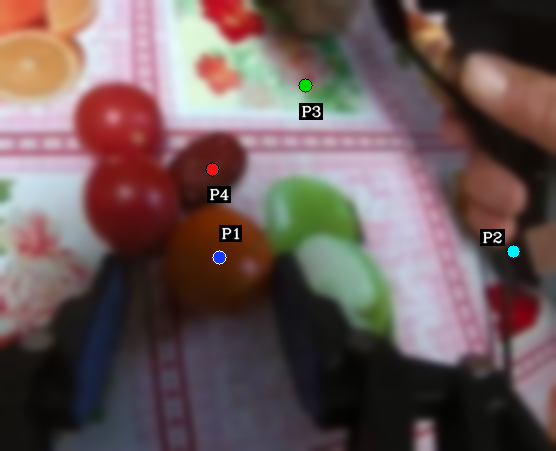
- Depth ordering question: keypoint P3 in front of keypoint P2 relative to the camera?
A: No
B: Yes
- A
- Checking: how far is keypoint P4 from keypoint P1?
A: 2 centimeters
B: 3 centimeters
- B
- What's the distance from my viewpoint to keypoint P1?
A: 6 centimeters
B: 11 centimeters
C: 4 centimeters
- B
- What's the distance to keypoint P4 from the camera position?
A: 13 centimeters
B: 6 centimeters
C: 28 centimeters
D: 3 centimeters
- A
